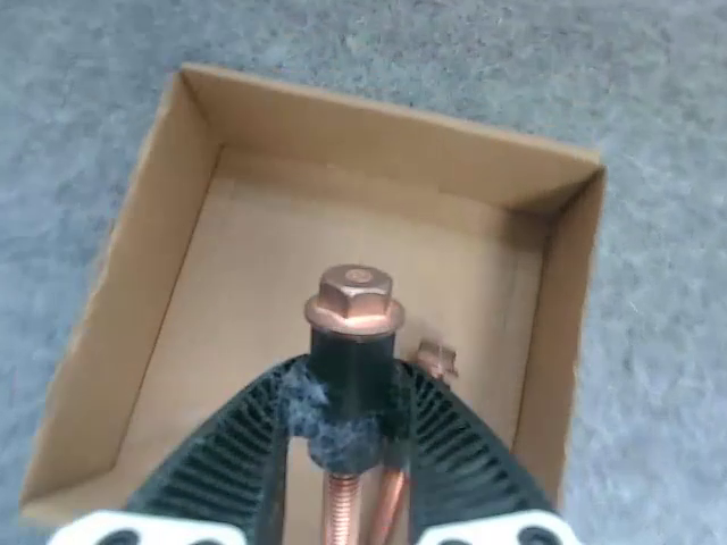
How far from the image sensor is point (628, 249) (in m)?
0.220

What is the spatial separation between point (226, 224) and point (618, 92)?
0.621 ft

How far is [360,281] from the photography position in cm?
10.2

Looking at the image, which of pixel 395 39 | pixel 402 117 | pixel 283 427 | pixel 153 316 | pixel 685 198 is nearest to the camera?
pixel 283 427

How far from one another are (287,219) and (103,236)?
3.17 inches

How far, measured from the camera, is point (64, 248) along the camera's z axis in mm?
223

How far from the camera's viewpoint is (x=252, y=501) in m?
0.081

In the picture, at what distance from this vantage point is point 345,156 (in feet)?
0.707

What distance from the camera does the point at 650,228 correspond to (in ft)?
0.730

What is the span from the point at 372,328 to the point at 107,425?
0.137m

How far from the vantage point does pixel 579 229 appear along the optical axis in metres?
0.184

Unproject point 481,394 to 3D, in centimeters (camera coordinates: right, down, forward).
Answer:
(4.2, 4.9, 20.5)

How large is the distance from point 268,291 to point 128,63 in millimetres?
134

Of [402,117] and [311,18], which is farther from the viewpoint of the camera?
[311,18]

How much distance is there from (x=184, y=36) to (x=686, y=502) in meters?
0.298

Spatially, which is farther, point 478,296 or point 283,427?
point 478,296

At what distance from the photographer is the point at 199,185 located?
21.7cm

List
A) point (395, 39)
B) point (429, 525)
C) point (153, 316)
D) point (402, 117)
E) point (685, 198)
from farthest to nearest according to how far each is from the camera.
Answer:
point (395, 39), point (685, 198), point (153, 316), point (402, 117), point (429, 525)

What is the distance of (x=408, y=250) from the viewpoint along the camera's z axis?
22.0cm

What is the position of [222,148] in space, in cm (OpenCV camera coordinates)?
(-7.0, -5.6, 23.1)

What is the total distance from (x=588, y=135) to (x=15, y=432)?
274 mm

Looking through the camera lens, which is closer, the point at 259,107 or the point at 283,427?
the point at 283,427

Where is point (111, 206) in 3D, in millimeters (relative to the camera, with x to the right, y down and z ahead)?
(-117, -30, 228)
